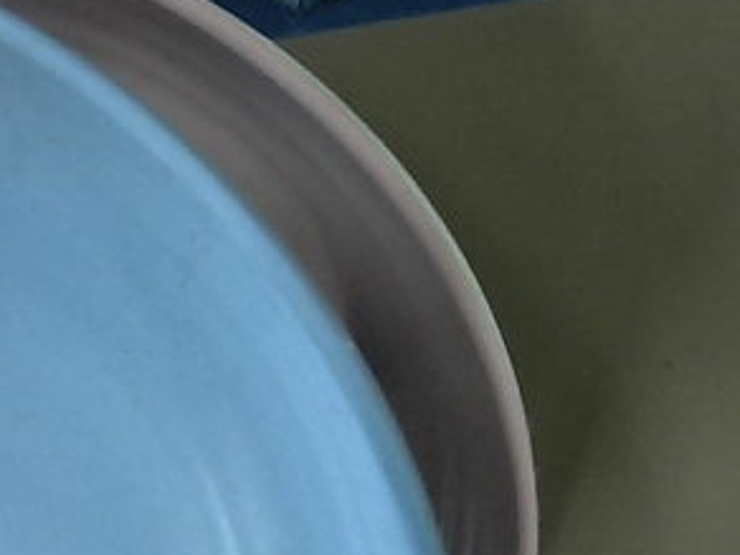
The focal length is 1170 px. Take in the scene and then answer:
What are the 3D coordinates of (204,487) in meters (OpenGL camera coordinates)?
(-0.026, -0.033, -0.185)

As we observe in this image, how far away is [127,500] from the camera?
0.619ft

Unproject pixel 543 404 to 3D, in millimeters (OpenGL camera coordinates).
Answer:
(31, -23, -211)

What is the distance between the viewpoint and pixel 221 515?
18.6 centimetres

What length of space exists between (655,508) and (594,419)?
2.1 centimetres

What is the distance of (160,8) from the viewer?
0.648 feet

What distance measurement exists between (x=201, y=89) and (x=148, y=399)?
0.180 feet

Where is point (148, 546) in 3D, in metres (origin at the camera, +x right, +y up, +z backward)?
(-0.036, -0.044, -0.190)

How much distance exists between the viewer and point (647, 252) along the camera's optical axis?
0.20 meters

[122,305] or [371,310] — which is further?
[371,310]

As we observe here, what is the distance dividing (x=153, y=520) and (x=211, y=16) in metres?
0.08

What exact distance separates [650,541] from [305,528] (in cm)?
7.3

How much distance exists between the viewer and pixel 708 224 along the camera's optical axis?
198mm

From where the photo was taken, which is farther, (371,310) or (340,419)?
(371,310)

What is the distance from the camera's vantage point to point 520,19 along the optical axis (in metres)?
0.19

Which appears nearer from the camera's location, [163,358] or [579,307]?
[163,358]

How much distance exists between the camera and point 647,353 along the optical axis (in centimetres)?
20.6

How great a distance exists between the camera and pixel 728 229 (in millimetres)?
198

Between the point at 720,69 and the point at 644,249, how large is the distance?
0.03 m

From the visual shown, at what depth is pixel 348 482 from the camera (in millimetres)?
173

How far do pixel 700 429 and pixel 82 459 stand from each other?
108 millimetres
